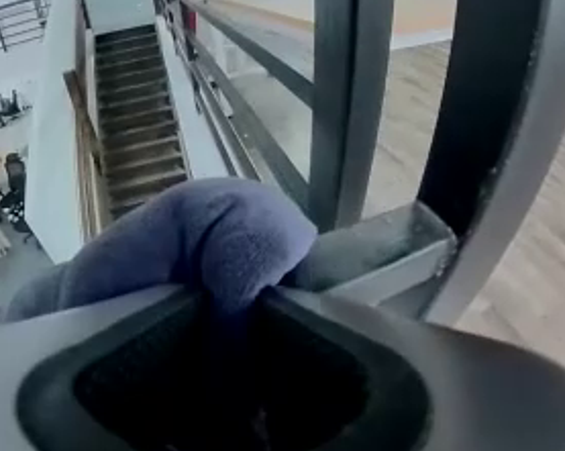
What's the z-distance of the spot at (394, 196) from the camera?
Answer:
1.40 metres
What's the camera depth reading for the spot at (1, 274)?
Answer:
3.96 metres
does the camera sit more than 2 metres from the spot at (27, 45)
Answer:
Yep
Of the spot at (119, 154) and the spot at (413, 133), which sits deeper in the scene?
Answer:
The spot at (119, 154)
